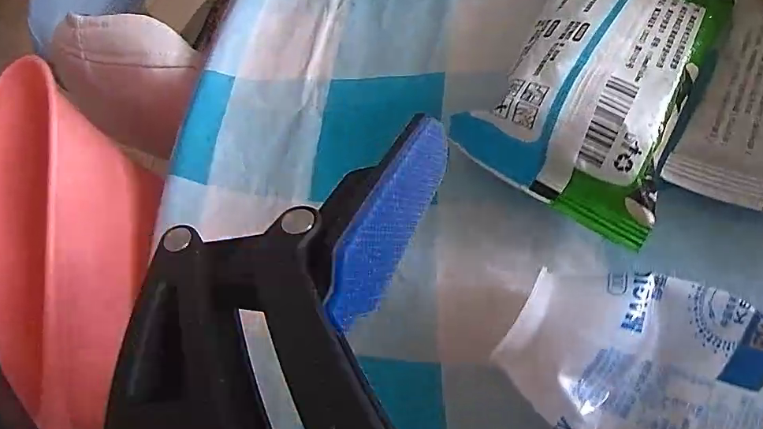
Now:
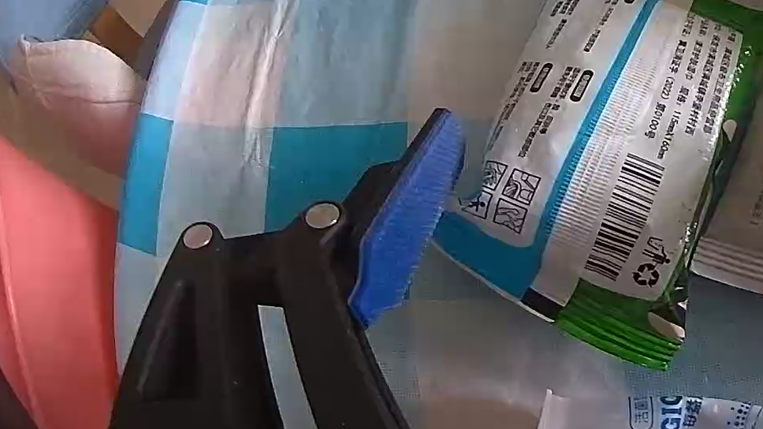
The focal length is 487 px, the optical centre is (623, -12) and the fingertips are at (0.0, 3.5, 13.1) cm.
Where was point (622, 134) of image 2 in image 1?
[608, 62]
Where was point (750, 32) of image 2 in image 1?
[713, 8]
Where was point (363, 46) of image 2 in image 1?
[410, 18]
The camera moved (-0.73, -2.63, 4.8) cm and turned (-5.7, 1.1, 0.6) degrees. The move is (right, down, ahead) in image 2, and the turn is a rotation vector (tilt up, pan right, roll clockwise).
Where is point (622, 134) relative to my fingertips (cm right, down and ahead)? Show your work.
Match in image 1: (608, 62)
Lens distortion: small
With the camera's turn undone = (608, 62) rotated by (5.7, -1.1, -0.6) degrees = (599, 13)
Shift in y = 13 - 134 = -121 px
Pixels from centre = 13 - (-12) = 25 px
Depth = (focal length * move down - pixels from centre * move ahead) / shift = (487 * (-2.63) - 25 * 4.8) / (-121) = (-1280.81 - 120) / (-121) = -1400.81 / (-121) = 11.6 cm
Right of the camera = (x - centre x) * depth / focal length = (622 - 623) * 11.6 / 487 = 0.0 cm
Down from the camera = (y - centre y) * depth / focal length = (134 - (-12)) * 11.6 / 487 = 3.5 cm
From the fingertips = (right, down, depth) - fingertips = (0.0, 3.5, 11.6) - (0.0, 3.5, 13.1) = (0.0, 0.0, -1.5) cm
Between the fingers? yes
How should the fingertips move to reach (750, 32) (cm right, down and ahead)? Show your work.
Match in image 1: (713, 8)
Lens distortion: small
With the camera's turn undone = (713, 8) rotated by (5.7, -1.1, -0.6) degrees = (703, -41)
Shift in y = -41 - 32 = -73 px
Pixels from centre = -41 - (-12) = -29 px
Depth = (focal length * move down - pixels from centre * move ahead) / shift = (487 * (-2.63) - (-29) * 4.8) / (-73) = (-1280.81 - (-139.2)) / (-73) = -1141.61 / (-73) = 15.6 cm
Right of the camera: about 4.2 cm
Down from the camera: about 1.5 cm
From the fingertips = (right, down, depth) - fingertips = (4.2, 1.5, 15.6) - (0.0, 3.5, 13.1) = (4.2, -2.0, 2.5) cm
Between the fingers? no
